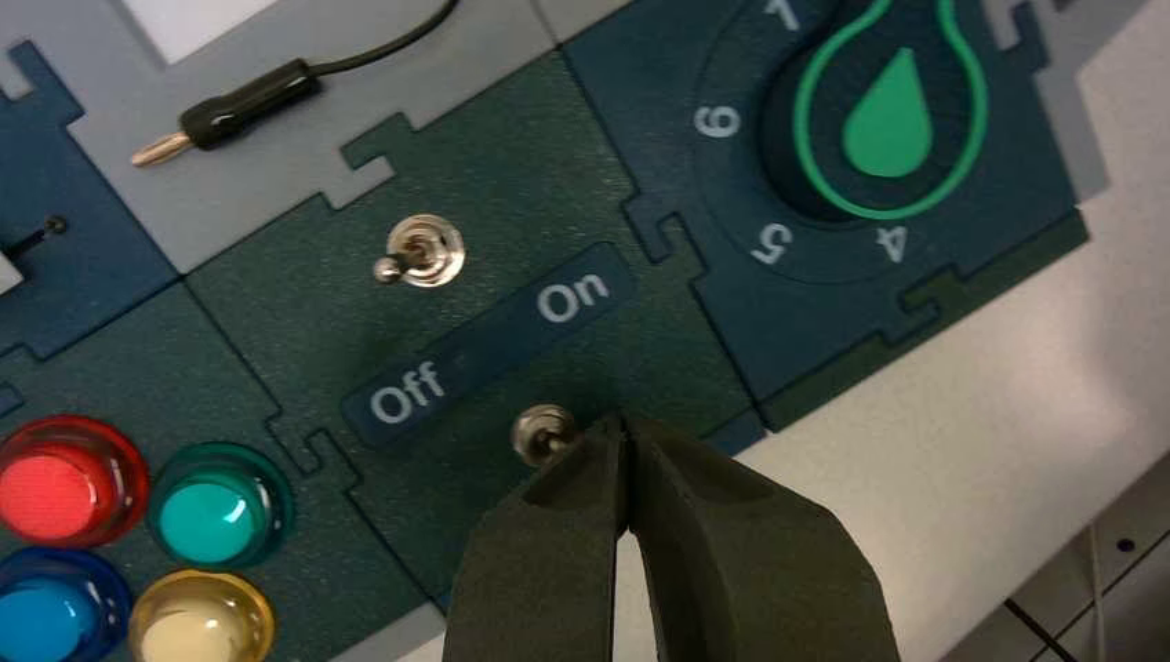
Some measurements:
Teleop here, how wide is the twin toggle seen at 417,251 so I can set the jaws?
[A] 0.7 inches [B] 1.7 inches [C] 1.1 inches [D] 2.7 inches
A
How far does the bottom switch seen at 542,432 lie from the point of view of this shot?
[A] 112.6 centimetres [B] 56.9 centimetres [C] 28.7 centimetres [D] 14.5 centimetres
D
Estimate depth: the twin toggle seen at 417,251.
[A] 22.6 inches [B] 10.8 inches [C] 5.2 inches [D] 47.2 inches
C
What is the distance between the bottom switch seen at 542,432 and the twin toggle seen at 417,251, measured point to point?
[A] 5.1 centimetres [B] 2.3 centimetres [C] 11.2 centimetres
A
